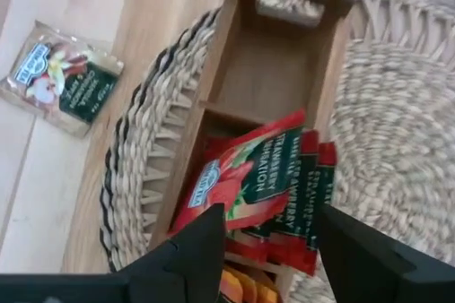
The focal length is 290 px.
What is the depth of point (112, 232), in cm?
20.2
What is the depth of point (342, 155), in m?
0.213
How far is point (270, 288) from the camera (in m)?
0.133
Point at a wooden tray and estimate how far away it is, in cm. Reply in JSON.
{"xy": [273, 65], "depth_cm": 21.5}
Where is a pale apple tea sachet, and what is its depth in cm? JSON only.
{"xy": [59, 82], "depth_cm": 21.3}
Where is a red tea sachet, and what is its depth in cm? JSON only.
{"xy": [243, 180], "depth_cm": 14.2}
